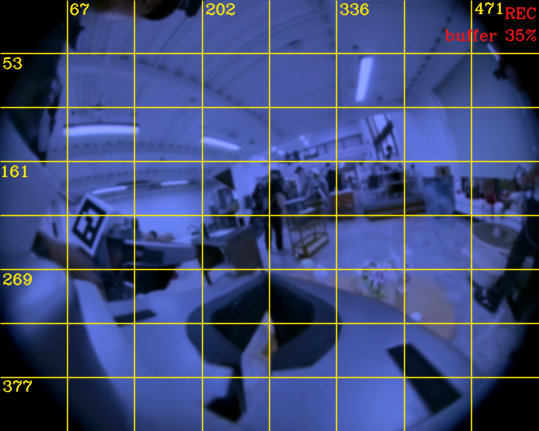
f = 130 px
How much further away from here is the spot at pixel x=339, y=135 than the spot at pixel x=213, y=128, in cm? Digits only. 149
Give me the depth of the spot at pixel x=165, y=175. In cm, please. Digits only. 374
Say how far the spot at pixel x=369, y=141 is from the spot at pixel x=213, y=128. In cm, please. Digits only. 512
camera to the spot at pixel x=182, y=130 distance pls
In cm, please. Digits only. 214
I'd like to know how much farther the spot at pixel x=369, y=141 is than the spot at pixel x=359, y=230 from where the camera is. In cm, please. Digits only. 135
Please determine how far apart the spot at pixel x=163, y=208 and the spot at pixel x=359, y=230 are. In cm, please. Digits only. 639
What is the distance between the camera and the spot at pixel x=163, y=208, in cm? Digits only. 426
